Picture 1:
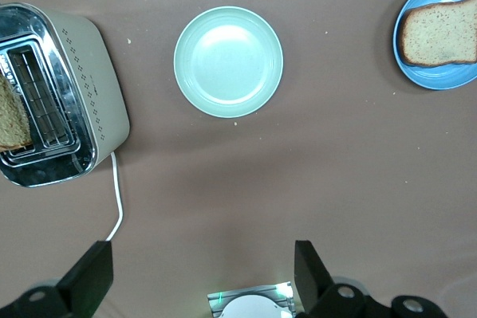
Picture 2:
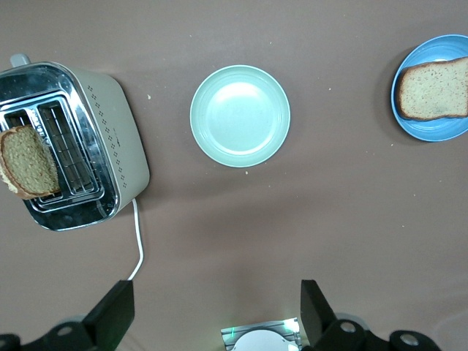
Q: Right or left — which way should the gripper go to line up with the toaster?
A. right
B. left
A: B
